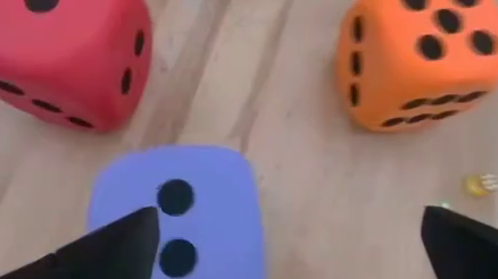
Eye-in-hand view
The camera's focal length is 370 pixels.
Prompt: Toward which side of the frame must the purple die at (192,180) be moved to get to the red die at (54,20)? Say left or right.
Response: Left

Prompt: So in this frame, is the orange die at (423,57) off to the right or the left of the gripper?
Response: Right

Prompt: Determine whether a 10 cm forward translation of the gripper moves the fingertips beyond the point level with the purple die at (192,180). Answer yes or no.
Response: Yes

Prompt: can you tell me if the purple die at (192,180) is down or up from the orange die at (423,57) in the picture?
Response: Down

